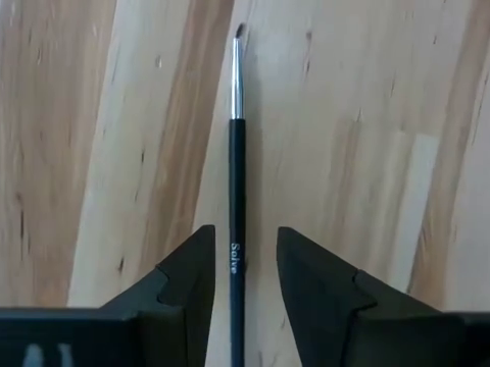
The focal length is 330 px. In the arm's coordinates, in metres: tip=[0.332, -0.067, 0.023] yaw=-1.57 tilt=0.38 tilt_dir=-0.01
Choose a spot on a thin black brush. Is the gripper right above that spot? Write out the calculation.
Thin black brush: pixel (236, 153)
Spot straight below the gripper: (248, 238)
Error right in the picture ≈ -0.005 m
Error up in the picture ≈ 0.033 m
Picture right, in the arm's axes = (cos(yaw), sin(yaw)) = (cos(-1.57), sin(-1.57)) = (0.001, -1.000)
Picture up, in the arm's axes = (-sin(yaw), cos(yaw)) = (1.000, 0.001)
Move = error right * picture right + error up * picture up = -0.005 * (0.001, -1.000) + 0.033 * (1.000, 0.001) = (0.033, 0.005) m
Goal = tip + move = (0.332, -0.067) + (0.033, 0.005) = (0.365, -0.062) m
Length of the move = sqrt(0.033^2 + 0.005^2) = 0.033 m
Lined up (within 0.02 m)? 0.033 >= 0.02, so no
